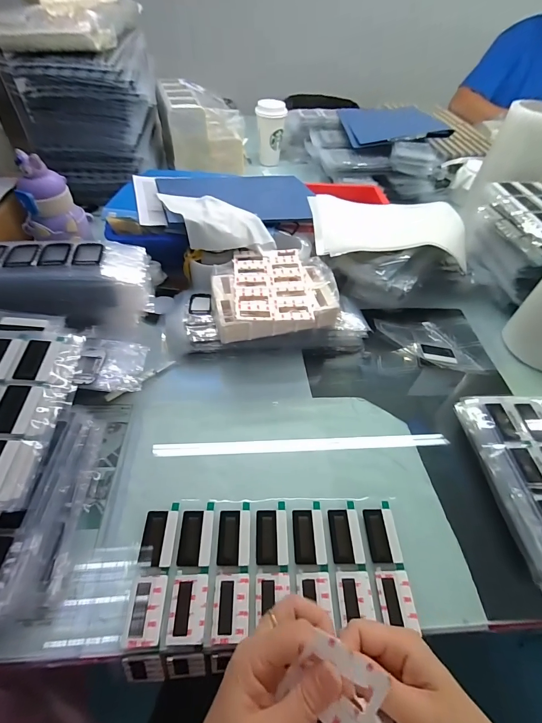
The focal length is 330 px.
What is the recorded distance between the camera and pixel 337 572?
34.5cm

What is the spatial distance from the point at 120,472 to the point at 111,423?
0.219ft

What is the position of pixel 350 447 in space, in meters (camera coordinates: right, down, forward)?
(0.106, 0.115, 0.444)

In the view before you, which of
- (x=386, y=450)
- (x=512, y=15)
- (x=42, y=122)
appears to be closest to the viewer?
(x=386, y=450)

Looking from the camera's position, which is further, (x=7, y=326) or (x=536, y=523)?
(x=7, y=326)

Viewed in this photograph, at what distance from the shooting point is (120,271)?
1.519ft

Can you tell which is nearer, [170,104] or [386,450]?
[386,450]

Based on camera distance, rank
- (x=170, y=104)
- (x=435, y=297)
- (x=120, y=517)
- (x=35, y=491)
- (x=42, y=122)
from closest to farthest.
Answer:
(x=35, y=491) < (x=120, y=517) < (x=435, y=297) < (x=42, y=122) < (x=170, y=104)

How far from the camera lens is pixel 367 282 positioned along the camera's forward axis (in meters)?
0.57

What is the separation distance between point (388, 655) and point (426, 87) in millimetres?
2790

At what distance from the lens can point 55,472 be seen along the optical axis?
1.167 feet

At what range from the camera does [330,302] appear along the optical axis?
0.49 m

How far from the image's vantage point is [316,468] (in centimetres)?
42.3

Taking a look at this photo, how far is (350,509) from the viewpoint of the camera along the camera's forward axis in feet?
1.27

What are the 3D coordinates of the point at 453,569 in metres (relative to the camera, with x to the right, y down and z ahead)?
(0.197, 0.224, 0.360)

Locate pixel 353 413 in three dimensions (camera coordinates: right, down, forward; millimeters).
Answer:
(119, 75, 479)

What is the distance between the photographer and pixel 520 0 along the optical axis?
150.8cm

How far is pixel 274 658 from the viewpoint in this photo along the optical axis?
21.1 centimetres

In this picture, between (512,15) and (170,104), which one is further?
(512,15)

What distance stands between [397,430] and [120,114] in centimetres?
86.4

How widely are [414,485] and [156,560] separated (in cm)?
30.6

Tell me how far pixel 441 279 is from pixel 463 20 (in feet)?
6.78

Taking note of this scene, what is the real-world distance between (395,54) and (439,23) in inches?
11.64
